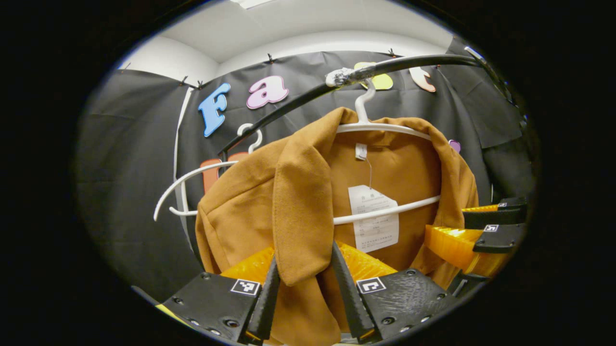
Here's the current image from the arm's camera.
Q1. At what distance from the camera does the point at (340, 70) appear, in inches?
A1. 5.1in

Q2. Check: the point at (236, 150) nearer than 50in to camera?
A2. yes

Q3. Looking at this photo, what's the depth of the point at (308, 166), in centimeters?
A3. 10.2cm

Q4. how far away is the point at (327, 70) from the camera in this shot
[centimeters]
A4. 55.4cm

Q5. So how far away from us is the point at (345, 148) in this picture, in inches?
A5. 5.7in

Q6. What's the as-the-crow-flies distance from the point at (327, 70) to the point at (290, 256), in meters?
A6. 0.788m

